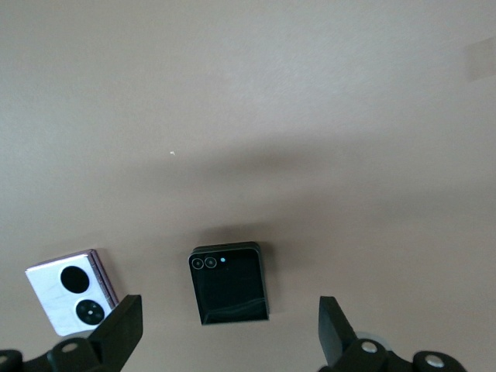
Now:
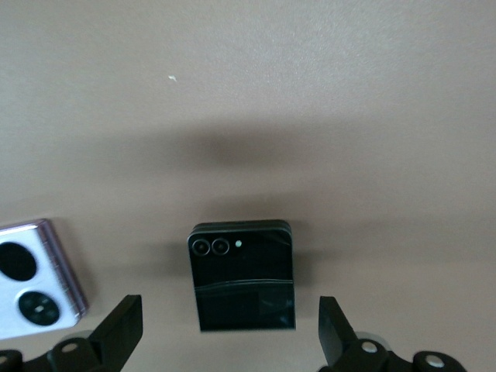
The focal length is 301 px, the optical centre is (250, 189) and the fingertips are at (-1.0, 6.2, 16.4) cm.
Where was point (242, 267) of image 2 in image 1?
[227, 276]
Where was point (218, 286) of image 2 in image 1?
[211, 291]
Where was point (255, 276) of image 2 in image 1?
[236, 282]
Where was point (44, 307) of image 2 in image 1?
[93, 311]
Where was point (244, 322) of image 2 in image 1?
[231, 316]
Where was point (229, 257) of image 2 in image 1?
[217, 269]
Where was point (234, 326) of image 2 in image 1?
[225, 320]
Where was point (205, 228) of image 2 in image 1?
[200, 250]
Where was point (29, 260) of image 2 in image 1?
[84, 278]
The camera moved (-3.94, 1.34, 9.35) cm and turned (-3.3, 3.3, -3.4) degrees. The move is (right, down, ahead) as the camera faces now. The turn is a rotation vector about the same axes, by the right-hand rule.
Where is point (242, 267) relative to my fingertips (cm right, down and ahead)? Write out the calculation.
In image 1: (227, 276)
Lens distortion: small
With the camera's turn undone = (227, 276) rotated by (3.3, -3.3, 3.4) degrees = (205, 256)
Disparity in x = 205 - 242 = -37 px
Pixels from centre = 205 - 250 = -45 px
Depth = (focal length * move right - pixels from centre * move ahead) / disparity = (301 * (-3.94) - (-45) * 9.35) / (-37) = (-1185.94 - (-420.75)) / (-37) = -765.19 / (-37) = 20.7 cm
Right of the camera = (x - centre x) * depth / focal length = (242 - 250) * 20.7 / 301 = -0.6 cm
Down from the camera = (y - centre y) * depth / focal length = (267 - 189) * 20.7 / 301 = 5.4 cm
From the fingertips = (right, down, depth) - fingertips = (-0.6, 5.4, 20.7) - (-1.0, 6.2, 16.4) = (0.4, -0.8, 4.3) cm
Between the fingers? no
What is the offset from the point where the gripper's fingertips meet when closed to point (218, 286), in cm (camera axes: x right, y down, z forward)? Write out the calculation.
In image 1: (211, 291)
Lens distortion: small
With the camera's turn undone = (211, 291) rotated by (3.3, -3.3, 3.4) degrees = (189, 270)
Disparity in x = 189 - 218 = -29 px
Pixels from centre = 189 - 250 = -61 px
Depth = (focal length * move right - pixels from centre * move ahead) / disparity = (301 * (-3.94) - (-61) * 9.35) / (-29) = (-1185.94 - (-570.35)) / (-29) = -615.59 / (-29) = 21.2 cm
Right of the camera = (x - centre x) * depth / focal length = (218 - 250) * 21.2 / 301 = -2.3 cm
Down from the camera = (y - centre y) * depth / focal length = (286 - 189) * 21.2 / 301 = 6.8 cm
From the fingertips = (right, down, depth) - fingertips = (-2.3, 6.8, 21.2) - (-1.0, 6.2, 16.4) = (-1.3, 0.6, 4.8) cm
Between the fingers? no
